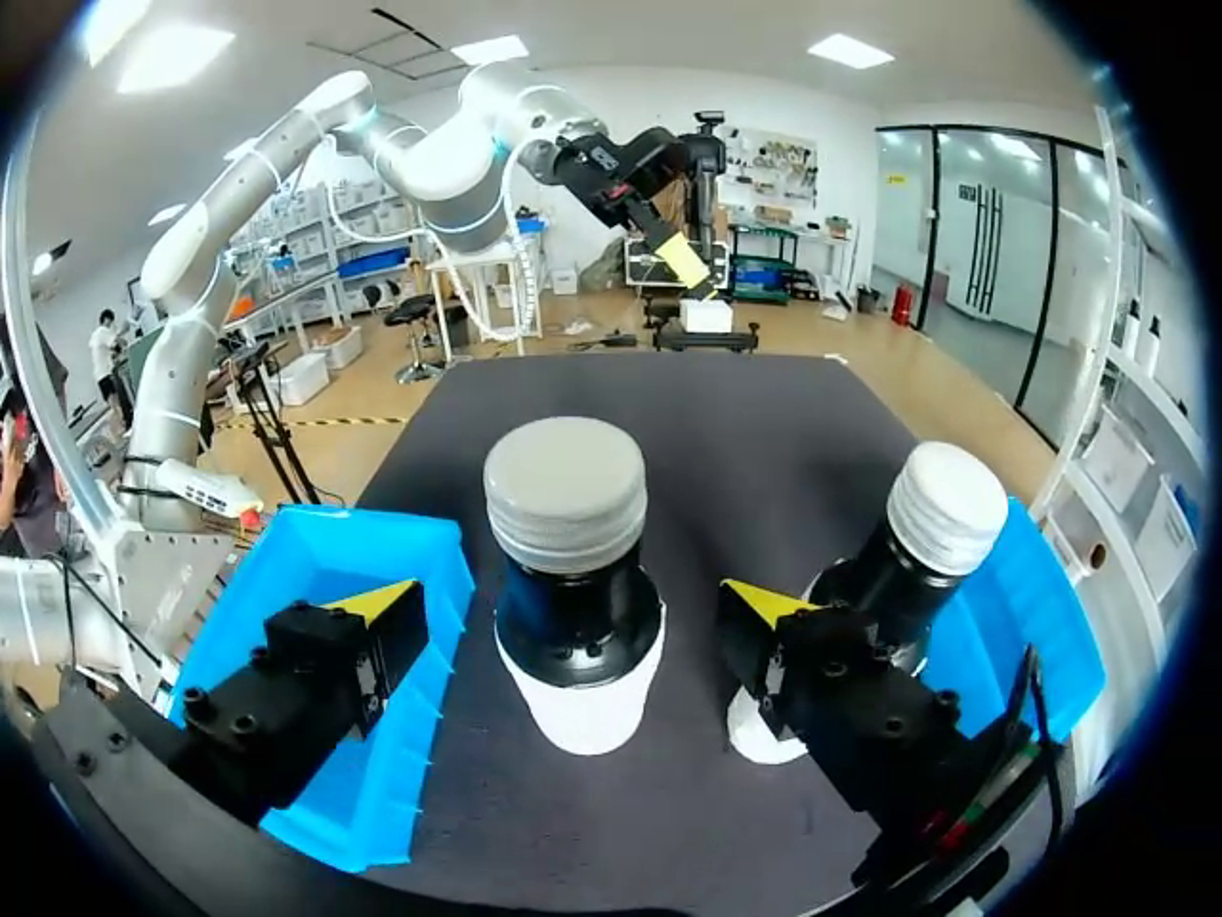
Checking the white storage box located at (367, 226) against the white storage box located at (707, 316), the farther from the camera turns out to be the white storage box located at (367, 226).
